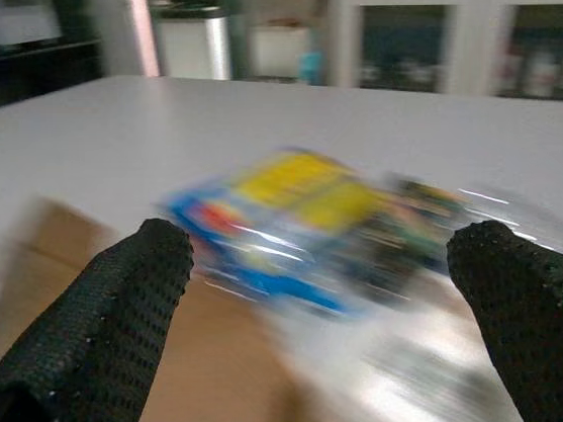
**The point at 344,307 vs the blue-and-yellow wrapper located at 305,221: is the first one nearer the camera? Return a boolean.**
True

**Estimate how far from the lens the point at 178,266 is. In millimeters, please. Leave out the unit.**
95

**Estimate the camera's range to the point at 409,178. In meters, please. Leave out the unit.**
0.368

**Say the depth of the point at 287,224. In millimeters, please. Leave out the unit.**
257

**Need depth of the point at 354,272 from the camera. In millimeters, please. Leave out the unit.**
242

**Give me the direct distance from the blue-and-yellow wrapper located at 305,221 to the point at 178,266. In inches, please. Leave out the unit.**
6.6

